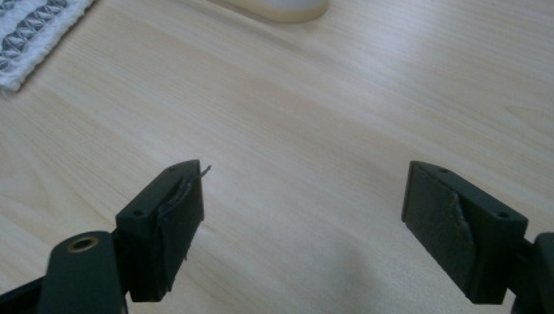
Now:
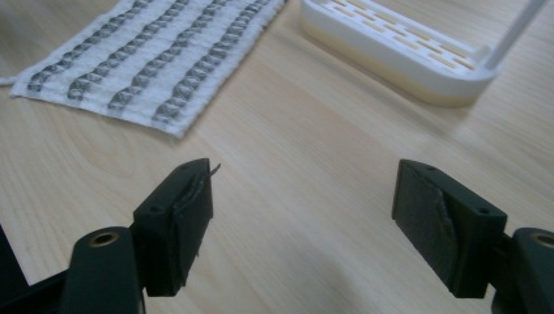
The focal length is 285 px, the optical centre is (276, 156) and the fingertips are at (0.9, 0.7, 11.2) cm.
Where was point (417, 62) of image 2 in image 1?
out of view
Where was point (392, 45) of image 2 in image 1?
out of view
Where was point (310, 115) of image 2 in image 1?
[159, 49]
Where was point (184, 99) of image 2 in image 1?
[17, 51]
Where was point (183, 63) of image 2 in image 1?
[15, 16]
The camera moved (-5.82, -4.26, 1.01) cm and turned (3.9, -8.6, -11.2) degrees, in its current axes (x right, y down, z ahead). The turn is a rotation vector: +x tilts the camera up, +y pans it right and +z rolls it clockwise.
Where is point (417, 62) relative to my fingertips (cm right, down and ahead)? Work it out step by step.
Match in image 1: out of view, so can't triangulate
Depth by eye ≈ 19.6 cm
Right of the camera ≈ 9.8 cm
Down from the camera ≈ -6.6 cm
Offset = (right, down, depth) - fingertips = (9.8, -6.6, 19.6) - (0.9, 0.7, 11.2) = (8.9, -7.3, 8.4) cm
If I closed now, would that point be between the fingertips? no
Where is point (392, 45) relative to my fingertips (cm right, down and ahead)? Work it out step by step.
Match in image 1: out of view, so can't triangulate
Depth by eye ≈ 20.5 cm
Right of the camera = (x - centre x) · depth / focal length = (392 - 276) · 20.5 / 285 = 8.3 cm
Down from the camera = (y - centre y) · depth / focal length = (45 - 156) · 20.5 / 285 = -8.0 cm
Offset = (right, down, depth) - fingertips = (8.3, -8.0, 20.5) - (0.9, 0.7, 11.2) = (7.4, -8.7, 9.3) cm
If I closed now, would that point be between the fingertips? no
